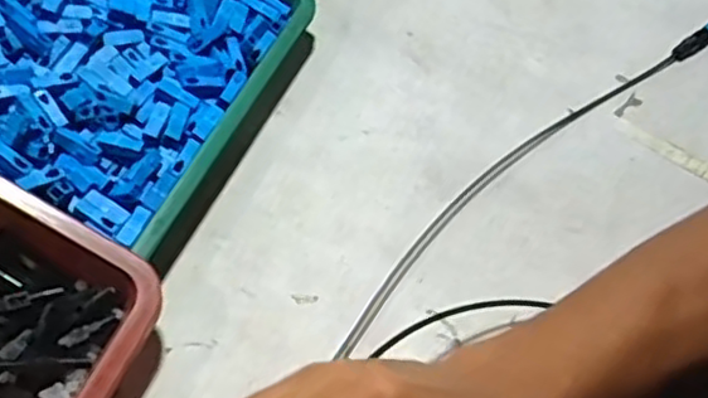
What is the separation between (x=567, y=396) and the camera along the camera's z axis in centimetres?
29.8

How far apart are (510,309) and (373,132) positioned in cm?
15.0

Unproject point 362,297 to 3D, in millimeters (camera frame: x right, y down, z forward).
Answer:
(4, 53, 418)

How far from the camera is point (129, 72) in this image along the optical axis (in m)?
0.476

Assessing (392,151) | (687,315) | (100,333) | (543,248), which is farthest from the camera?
(392,151)

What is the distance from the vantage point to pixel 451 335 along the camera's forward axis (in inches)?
15.77

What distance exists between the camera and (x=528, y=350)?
0.313 meters

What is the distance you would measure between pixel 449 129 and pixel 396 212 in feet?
0.232

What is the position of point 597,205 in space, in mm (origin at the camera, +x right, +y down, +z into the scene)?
(139, 4, 446)

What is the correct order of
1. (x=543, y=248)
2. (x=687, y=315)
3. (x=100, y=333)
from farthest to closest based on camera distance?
(x=543, y=248) > (x=100, y=333) > (x=687, y=315)

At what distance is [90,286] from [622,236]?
0.937 ft

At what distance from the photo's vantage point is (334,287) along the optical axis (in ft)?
1.390

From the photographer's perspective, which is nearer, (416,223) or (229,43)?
(416,223)

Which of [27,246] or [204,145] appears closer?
[27,246]

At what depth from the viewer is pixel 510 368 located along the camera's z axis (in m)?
0.305

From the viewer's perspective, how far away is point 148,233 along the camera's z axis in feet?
1.359

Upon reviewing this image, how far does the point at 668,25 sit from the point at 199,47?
12.13 inches

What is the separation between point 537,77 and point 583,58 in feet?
0.120

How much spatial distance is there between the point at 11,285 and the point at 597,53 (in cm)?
37.9

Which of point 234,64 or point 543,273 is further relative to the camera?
point 234,64

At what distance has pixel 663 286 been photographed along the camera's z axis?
337mm

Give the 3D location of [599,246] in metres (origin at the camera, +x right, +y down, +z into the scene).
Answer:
(0.135, 0.026, 0.432)

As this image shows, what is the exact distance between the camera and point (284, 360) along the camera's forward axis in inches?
15.52
